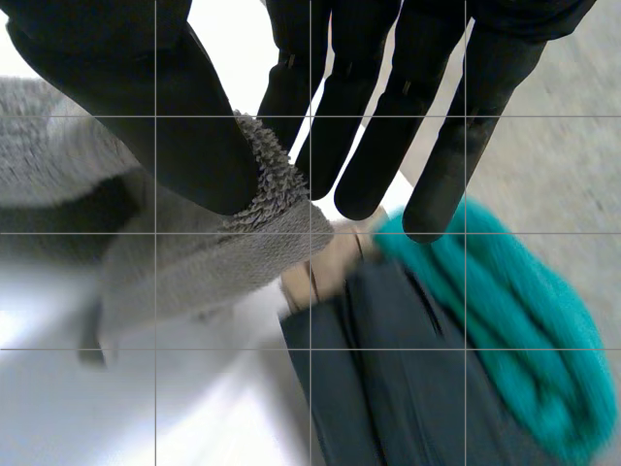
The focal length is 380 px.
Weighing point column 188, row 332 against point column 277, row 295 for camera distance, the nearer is point column 188, row 332.
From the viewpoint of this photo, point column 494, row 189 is 62.2 cm away.
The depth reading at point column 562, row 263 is 60.5 cm.
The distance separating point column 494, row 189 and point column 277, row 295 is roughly 46.2 cm.
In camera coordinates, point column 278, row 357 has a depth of 30.3 cm.
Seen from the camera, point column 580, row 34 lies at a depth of 49.3 cm.
